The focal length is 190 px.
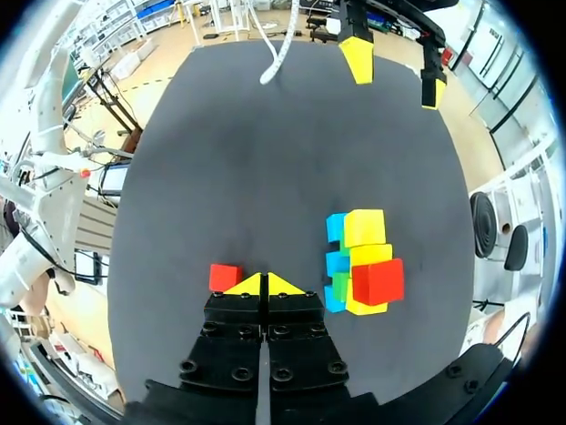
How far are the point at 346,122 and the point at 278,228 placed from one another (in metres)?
0.212

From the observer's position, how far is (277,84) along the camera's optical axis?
1.012ft

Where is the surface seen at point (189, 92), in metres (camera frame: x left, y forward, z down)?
(0.188, 0.303, -0.245)

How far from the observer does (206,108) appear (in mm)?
289

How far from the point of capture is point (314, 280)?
22.5cm

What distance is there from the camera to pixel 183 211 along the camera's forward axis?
0.792 feet

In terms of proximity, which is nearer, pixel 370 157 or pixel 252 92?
pixel 370 157

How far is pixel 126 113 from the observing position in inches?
35.57

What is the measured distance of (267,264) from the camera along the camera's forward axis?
0.750 ft

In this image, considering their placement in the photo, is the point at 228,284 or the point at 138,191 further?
the point at 138,191

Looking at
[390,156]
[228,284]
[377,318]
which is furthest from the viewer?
[390,156]

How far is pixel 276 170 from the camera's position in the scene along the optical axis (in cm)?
26.1

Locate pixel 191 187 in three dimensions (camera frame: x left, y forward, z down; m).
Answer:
(0.130, 0.251, -0.036)

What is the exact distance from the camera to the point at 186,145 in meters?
0.269

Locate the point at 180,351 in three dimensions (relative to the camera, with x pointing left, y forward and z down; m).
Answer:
(0.139, 0.189, 0.199)

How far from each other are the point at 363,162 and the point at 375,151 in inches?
1.40

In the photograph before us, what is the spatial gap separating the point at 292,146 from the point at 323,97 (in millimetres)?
131

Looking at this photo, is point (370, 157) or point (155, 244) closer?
point (155, 244)

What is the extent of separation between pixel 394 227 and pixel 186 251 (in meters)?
0.291

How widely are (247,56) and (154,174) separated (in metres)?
0.339

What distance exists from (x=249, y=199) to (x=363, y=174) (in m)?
0.169

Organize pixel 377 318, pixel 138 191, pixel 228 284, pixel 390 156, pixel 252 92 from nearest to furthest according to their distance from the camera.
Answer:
1. pixel 228 284
2. pixel 377 318
3. pixel 138 191
4. pixel 390 156
5. pixel 252 92

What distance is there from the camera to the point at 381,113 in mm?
301
